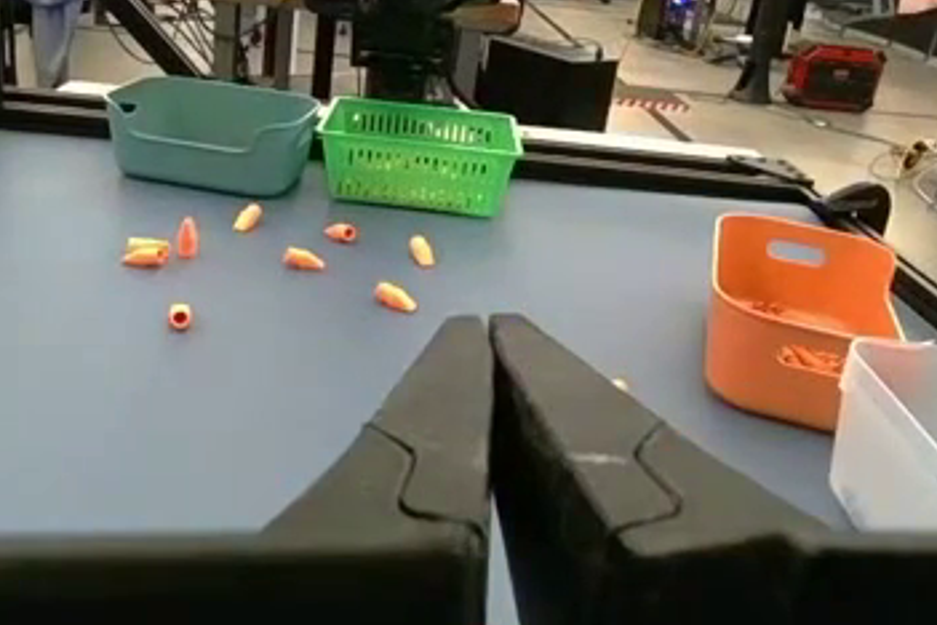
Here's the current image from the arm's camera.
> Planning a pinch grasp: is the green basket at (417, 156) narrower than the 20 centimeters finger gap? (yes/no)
Yes
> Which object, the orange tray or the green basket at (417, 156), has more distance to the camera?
The green basket
